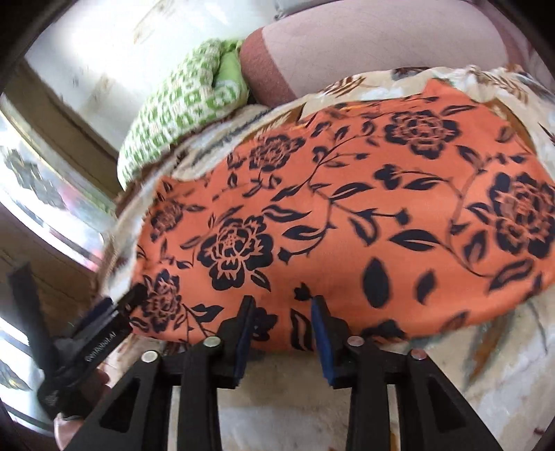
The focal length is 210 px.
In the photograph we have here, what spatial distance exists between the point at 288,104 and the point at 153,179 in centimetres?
35.6

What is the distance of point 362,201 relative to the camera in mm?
146

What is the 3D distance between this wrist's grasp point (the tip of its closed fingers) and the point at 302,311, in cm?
1.3

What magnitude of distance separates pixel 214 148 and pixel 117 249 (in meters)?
0.36

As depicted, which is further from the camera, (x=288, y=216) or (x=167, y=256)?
(x=167, y=256)

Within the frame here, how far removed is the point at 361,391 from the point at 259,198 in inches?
7.14

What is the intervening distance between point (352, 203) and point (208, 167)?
11.86 inches

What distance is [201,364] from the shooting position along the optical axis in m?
0.06

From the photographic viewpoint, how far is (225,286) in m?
0.16

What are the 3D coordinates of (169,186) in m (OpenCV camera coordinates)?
(-0.185, -0.096, 0.307)

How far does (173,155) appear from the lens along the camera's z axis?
1.388 ft

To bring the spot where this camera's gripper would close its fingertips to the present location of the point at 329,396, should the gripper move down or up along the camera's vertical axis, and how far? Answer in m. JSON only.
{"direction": "down", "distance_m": 0.057}

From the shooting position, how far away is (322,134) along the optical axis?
207mm

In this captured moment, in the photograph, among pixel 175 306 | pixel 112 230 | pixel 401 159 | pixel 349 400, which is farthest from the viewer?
pixel 112 230

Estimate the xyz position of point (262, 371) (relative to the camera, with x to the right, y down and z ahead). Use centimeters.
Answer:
(-1.4, 9.2, 13.4)

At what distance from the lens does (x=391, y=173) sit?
14.4cm

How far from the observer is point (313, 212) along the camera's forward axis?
0.16 m

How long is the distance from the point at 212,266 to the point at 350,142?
172 mm

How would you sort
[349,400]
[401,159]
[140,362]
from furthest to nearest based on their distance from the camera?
1. [401,159]
2. [349,400]
3. [140,362]

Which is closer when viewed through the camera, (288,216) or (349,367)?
(349,367)

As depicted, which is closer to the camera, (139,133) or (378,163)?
(378,163)

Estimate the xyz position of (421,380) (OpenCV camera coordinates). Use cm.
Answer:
(4.7, 4.6, 4.9)

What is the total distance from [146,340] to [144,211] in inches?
13.60

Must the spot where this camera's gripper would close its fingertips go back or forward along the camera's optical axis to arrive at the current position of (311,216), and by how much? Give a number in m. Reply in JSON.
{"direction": "forward", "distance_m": 0.032}

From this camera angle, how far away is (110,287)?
358 millimetres

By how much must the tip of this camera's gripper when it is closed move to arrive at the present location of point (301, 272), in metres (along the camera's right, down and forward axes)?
(0.013, -0.017, 0.016)

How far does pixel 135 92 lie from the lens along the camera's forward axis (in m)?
0.60
